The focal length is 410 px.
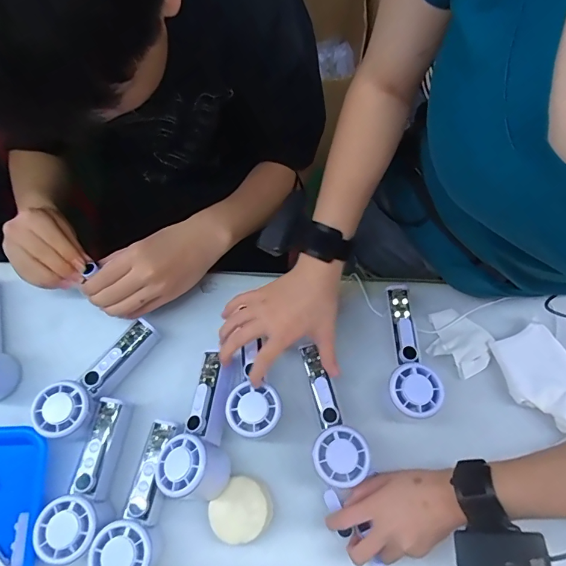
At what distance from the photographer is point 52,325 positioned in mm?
520

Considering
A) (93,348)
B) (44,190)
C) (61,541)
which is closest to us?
(61,541)

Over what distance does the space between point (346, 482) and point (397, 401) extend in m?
0.097

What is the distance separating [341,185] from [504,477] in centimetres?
30.4

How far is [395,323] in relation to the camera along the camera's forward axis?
480mm

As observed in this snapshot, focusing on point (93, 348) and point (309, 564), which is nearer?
point (309, 564)

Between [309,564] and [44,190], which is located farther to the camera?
[44,190]

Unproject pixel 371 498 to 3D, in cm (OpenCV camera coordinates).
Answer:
(9.0, 21.7, 41.1)

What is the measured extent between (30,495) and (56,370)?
0.455 ft

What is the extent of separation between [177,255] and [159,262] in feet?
0.074

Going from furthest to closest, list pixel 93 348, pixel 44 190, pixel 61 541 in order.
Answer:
pixel 44 190 → pixel 93 348 → pixel 61 541

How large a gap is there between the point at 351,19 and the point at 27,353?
1441 millimetres

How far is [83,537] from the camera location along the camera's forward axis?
388mm

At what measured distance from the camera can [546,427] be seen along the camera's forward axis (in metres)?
0.479

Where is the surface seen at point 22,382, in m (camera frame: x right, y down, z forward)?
(-0.314, 0.120, 0.492)

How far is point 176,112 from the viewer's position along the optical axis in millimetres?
581

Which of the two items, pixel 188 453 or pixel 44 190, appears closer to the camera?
pixel 188 453

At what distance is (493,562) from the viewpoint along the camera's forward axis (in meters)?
0.340

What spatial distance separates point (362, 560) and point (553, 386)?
290mm

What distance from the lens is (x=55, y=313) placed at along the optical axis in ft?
1.731

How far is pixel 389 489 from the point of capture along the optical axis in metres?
0.412

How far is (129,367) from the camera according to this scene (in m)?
0.477

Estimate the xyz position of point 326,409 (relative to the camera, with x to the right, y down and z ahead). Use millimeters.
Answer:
(47, 136, 437)
